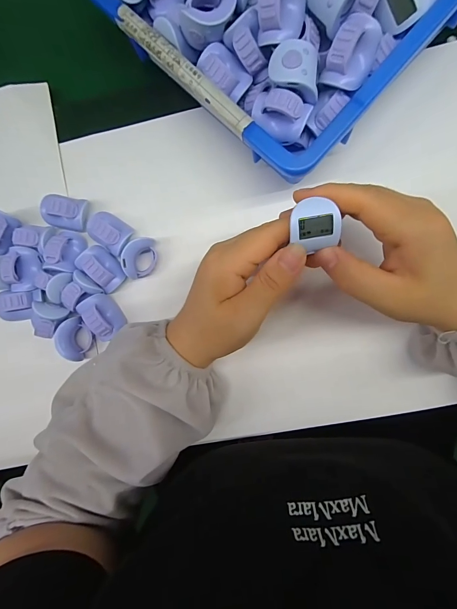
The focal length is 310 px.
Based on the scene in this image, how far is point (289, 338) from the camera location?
0.290 meters

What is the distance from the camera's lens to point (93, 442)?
9.17 inches

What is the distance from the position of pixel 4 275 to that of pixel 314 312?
0.280m

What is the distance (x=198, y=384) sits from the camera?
0.234 meters

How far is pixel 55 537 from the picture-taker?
0.211m

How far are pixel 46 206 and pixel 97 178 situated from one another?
0.209 feet

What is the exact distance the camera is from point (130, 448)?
227 millimetres

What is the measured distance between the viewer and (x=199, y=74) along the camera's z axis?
23.0cm

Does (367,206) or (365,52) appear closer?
(367,206)

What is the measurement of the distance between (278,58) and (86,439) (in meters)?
0.302

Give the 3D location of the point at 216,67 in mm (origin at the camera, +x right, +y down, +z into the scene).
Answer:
(-9, -174, 230)

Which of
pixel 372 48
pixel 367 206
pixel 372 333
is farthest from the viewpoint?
pixel 372 333

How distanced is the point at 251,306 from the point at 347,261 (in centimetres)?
6.4

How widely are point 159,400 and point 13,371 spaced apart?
421mm

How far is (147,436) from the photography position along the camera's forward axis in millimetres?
223

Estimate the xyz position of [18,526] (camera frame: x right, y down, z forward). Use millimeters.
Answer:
(-151, 159, 225)

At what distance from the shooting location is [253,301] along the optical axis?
7.56 inches

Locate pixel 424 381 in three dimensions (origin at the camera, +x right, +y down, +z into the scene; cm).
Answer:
(16.8, 6.6, 26.9)

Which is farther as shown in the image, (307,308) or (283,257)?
(307,308)

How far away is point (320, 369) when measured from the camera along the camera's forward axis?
0.285 m

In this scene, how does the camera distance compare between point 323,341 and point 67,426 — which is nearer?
point 67,426

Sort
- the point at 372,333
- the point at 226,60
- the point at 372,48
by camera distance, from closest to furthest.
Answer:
the point at 372,48 → the point at 226,60 → the point at 372,333

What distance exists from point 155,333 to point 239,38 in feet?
0.729
